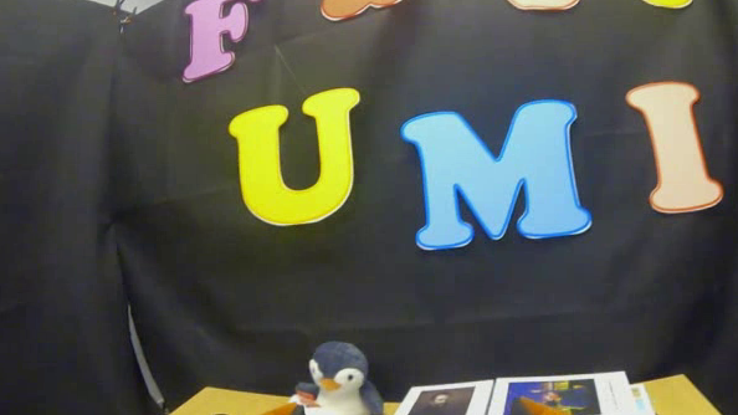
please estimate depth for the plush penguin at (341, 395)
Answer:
Around 0.643 m.
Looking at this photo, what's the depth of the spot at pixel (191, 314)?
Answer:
Around 1.028 m.
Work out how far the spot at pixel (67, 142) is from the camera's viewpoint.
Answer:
Around 0.876 m.
